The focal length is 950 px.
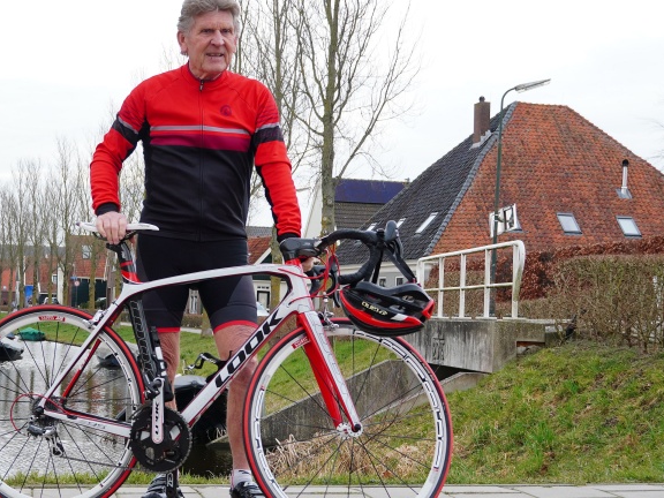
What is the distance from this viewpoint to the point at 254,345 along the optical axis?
3642 millimetres

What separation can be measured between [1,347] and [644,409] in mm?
6973

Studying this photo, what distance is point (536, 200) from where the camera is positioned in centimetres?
3162

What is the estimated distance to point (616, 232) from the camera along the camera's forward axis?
3170cm

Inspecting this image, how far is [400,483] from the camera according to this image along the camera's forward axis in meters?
4.17

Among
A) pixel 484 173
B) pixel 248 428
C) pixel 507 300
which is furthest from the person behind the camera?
pixel 484 173

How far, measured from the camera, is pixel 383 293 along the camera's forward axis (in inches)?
138

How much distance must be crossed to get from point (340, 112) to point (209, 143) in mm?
20224

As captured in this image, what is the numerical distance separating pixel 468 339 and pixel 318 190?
3573 cm

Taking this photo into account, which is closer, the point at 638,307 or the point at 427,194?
the point at 638,307

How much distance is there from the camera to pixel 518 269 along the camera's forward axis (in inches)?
484

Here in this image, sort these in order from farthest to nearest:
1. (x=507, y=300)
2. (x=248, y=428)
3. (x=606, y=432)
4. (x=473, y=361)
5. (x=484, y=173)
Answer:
(x=484, y=173), (x=507, y=300), (x=473, y=361), (x=606, y=432), (x=248, y=428)

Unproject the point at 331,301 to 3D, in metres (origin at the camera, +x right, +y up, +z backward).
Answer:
(0.00, -0.22, -3.90)

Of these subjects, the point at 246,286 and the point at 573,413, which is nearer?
the point at 246,286

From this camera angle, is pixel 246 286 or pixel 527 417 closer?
pixel 246 286

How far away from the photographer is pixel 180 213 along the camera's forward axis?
3.91m

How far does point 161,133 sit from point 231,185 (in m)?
0.36

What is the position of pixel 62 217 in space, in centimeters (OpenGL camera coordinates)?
(-1586, 187, -5537)

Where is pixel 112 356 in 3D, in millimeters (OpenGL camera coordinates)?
(-907, -445, -3886)

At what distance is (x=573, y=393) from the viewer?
409 inches

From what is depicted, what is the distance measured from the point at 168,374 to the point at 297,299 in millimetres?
705

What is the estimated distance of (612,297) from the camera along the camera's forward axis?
11.1m

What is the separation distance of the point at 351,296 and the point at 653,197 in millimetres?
31760
